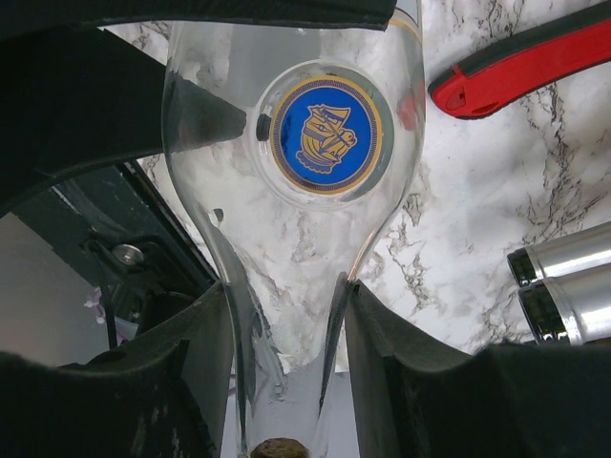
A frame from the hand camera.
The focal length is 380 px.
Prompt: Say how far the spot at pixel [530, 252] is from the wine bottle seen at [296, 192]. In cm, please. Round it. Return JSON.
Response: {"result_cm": 21}

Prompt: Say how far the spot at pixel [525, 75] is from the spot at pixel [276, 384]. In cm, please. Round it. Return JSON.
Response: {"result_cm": 22}

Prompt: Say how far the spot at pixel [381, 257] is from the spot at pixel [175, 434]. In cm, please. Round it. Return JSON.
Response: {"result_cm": 32}

